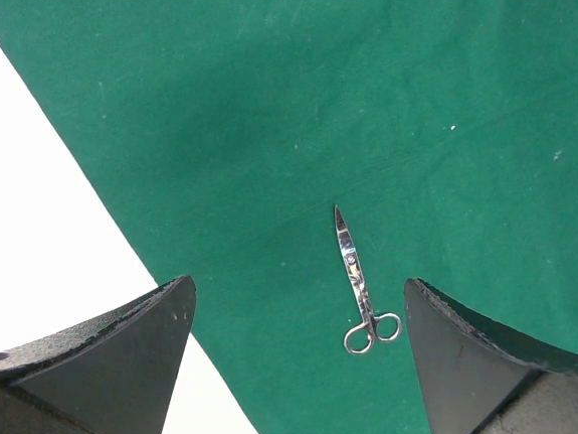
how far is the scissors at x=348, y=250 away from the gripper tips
16.4 centimeters
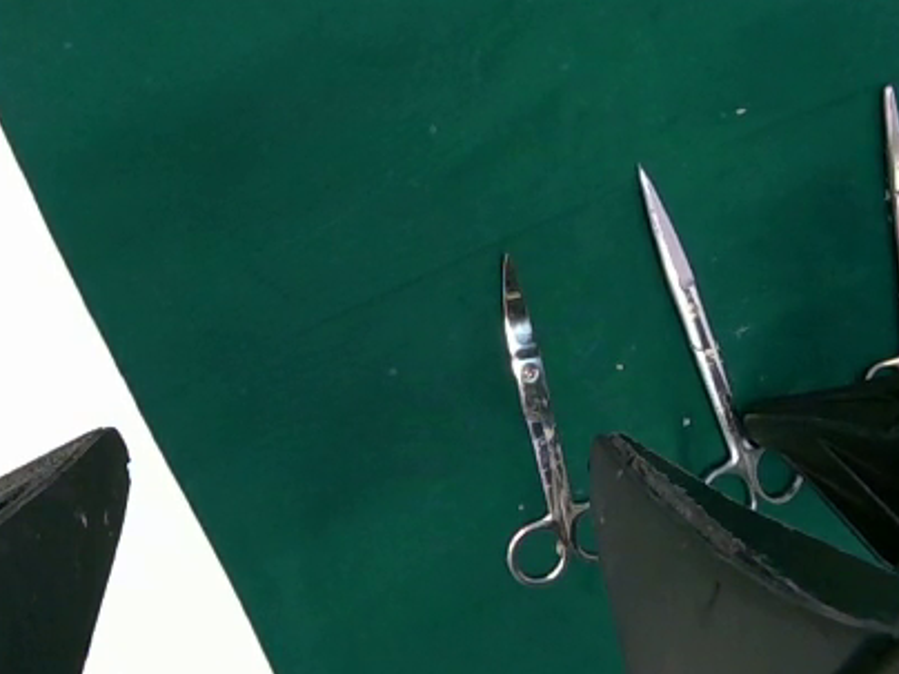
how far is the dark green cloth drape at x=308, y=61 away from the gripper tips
17.8 centimeters
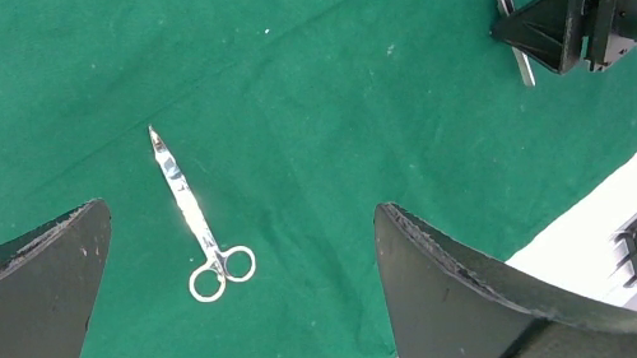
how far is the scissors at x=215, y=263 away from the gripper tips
22.8 centimeters
